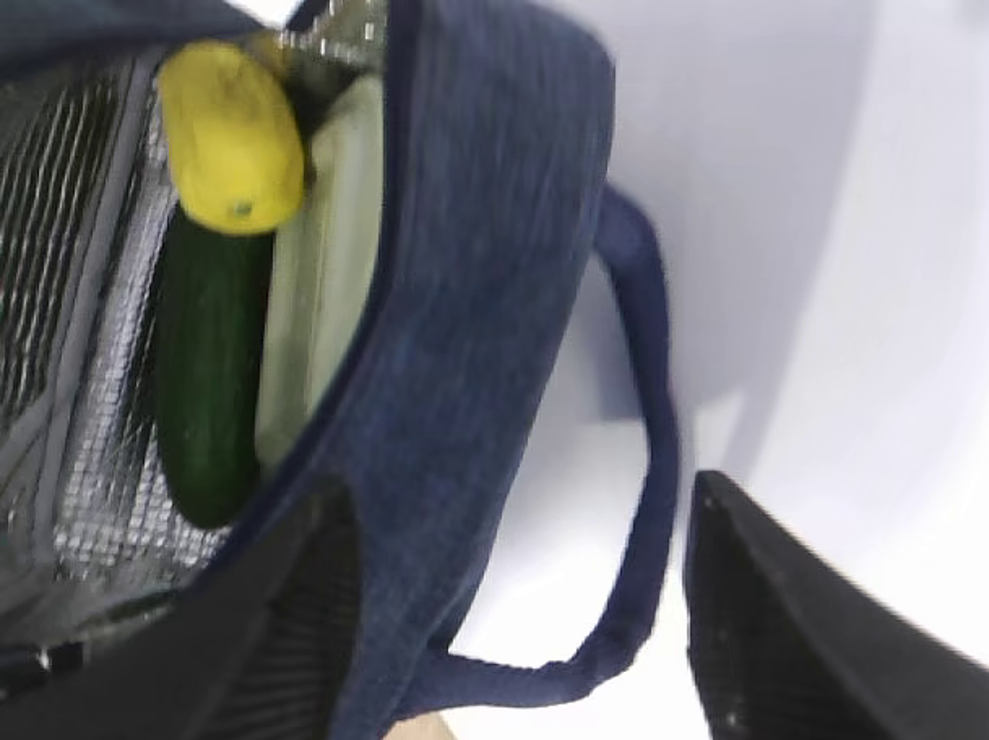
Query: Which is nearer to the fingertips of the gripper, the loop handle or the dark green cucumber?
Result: the loop handle
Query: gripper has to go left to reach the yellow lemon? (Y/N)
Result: Y
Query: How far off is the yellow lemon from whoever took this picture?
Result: 0.255 metres
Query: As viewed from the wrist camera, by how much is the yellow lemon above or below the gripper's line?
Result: up by 0.031 metres
